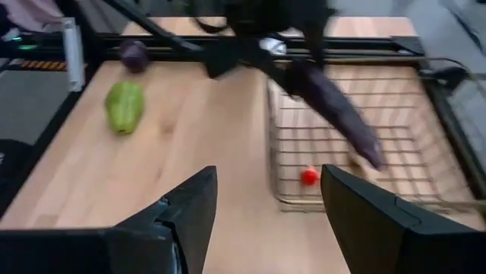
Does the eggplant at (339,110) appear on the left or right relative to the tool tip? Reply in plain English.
From what I can see, right.
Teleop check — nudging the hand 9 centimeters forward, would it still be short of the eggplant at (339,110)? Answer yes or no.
yes
